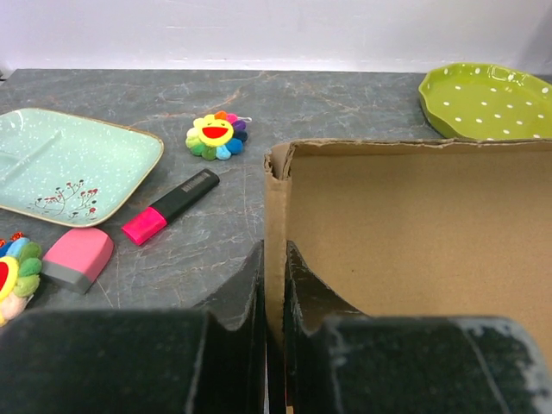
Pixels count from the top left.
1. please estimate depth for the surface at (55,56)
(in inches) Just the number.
20.4
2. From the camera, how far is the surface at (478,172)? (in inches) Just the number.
6.5
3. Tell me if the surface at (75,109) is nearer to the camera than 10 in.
no
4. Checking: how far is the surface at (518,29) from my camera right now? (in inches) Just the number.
19.4
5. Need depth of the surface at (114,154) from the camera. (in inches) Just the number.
14.5
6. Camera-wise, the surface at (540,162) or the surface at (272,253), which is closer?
surface at (272,253)
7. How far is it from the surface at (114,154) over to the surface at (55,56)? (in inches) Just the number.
11.2
